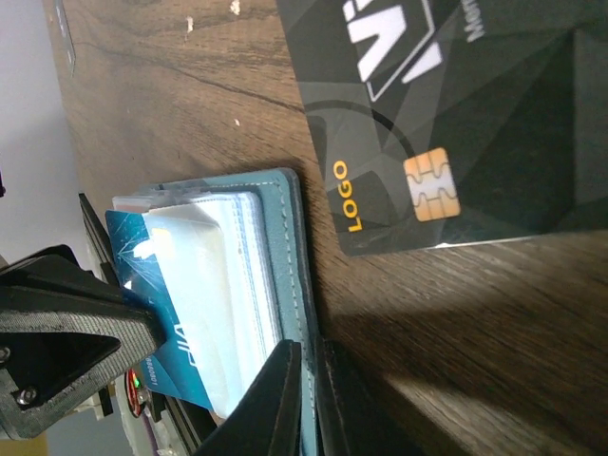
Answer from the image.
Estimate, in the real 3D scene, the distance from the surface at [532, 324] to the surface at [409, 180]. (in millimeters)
Roughly 29 mm
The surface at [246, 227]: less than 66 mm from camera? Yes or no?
No
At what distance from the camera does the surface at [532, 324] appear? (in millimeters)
Roughly 53 mm
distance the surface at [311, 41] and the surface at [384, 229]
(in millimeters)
Roughly 42 mm
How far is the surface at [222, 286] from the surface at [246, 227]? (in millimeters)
Roughly 27 mm
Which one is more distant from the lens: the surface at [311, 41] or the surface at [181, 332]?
The surface at [181, 332]
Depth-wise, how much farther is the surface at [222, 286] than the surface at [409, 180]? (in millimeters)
Roughly 51 mm
